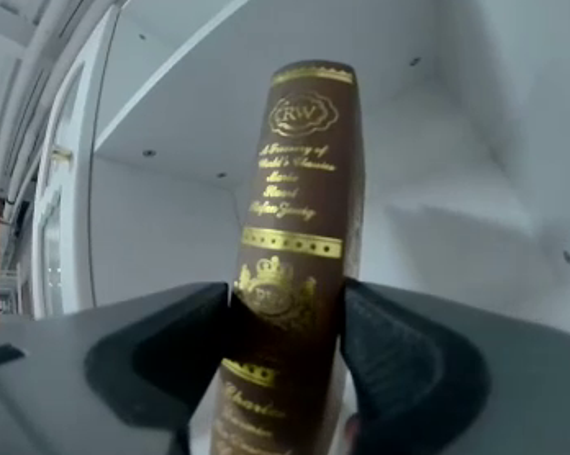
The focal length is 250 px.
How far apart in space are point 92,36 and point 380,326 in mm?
569

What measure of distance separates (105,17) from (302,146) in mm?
486

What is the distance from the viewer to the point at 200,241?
0.326 m

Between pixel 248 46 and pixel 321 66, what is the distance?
11.0 centimetres

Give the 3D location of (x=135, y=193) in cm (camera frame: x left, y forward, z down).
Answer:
(17.3, 26.0, -3.2)

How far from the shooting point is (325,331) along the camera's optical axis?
0.091 meters

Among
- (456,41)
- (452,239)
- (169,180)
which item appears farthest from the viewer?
(169,180)

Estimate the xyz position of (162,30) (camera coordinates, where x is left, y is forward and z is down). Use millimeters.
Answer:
(241, 346, -366)

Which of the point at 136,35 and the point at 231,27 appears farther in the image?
the point at 136,35

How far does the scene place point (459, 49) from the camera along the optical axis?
7.01 inches

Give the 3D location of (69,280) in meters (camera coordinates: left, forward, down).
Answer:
(0.195, 0.190, 0.060)

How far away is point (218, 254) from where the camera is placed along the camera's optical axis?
0.346 m

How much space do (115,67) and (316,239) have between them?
1.271 ft

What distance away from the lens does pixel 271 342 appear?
0.291 ft

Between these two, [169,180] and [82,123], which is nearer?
[82,123]

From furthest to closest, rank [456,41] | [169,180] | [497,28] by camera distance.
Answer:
[169,180] > [456,41] > [497,28]

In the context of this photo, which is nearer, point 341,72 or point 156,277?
point 341,72

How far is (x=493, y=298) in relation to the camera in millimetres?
234

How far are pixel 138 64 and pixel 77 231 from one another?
289mm

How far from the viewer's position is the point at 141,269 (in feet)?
0.800

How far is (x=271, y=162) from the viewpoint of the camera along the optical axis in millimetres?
94

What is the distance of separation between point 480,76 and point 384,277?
0.809 feet

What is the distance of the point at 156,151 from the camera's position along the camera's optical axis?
0.257m
